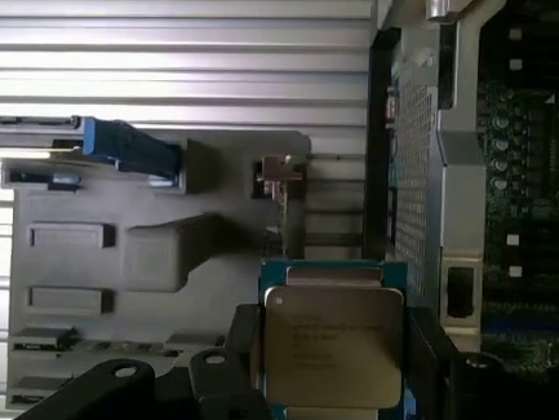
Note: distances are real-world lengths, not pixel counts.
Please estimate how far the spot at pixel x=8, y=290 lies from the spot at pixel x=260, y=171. About 0.220 m
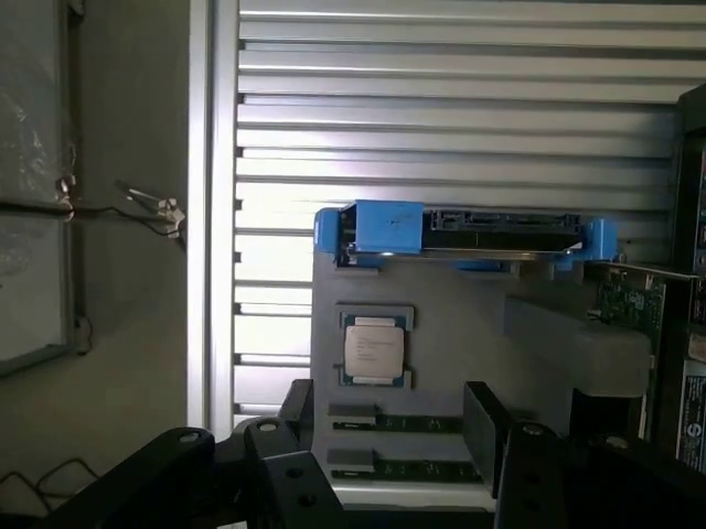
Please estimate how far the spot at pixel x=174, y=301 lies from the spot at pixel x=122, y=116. About 0.508 m
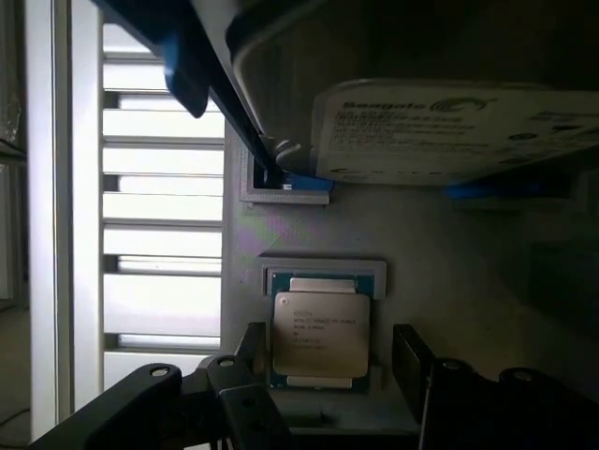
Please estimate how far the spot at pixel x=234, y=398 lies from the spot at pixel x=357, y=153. About 0.067 m
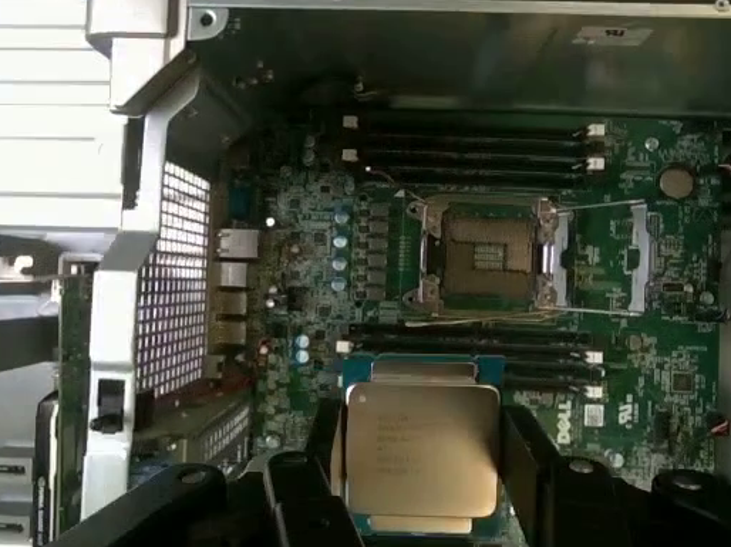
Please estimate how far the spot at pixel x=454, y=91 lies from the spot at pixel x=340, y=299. About 0.143 m
